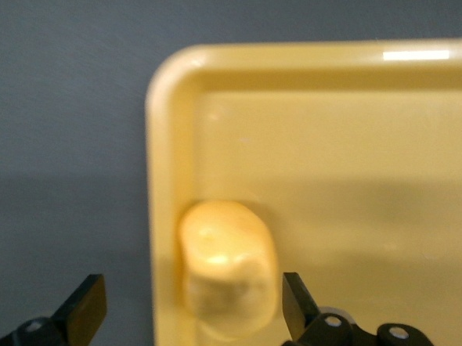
How far is the orange-yellow tray located at column 333, row 139 in front of your fingers, counting only the gripper's forward direction? Round it. Don't use digits.
Answer: Five centimetres.
What is the two-direction offset between the gripper axis and the orange-yellow tray located at column 333, row 139? Round it. Don't use digits.
Answer: Right by nine centimetres, up by eight centimetres.
